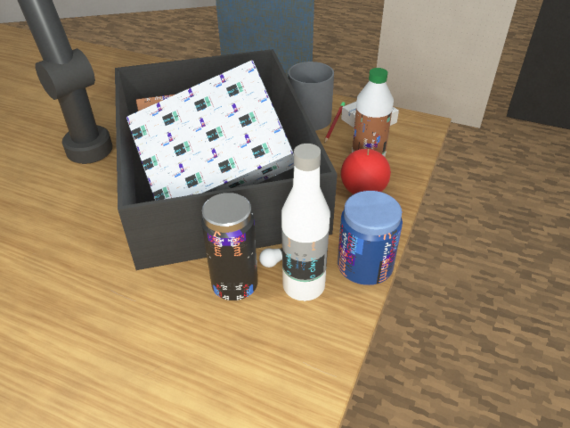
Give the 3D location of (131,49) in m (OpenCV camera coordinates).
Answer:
(-0.796, -0.851, 2.733)

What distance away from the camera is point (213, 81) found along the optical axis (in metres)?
0.82

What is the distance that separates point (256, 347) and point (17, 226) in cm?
44.9

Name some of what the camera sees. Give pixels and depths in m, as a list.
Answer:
- mug (313,93): 0.973 m
- bottle (373,113): 0.880 m
- jar (230,245): 0.647 m

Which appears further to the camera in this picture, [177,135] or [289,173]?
[289,173]

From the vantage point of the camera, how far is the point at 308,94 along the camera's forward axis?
976 mm

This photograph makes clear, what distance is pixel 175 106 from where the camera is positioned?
32.20 inches

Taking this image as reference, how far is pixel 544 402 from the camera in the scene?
51.18 inches

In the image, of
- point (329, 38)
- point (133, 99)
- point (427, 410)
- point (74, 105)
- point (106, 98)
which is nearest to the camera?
point (74, 105)

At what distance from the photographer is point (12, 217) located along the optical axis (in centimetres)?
85.5

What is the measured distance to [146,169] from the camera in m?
0.80

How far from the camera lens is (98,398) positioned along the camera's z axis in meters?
0.62

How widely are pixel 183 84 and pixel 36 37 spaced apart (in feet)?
0.90

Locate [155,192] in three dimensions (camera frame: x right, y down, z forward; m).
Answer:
(-0.194, -0.033, 0.791)

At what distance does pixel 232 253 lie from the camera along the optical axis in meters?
0.66

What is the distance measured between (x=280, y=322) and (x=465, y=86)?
1689mm

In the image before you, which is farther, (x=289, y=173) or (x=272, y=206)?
(x=289, y=173)

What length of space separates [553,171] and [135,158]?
1622 mm
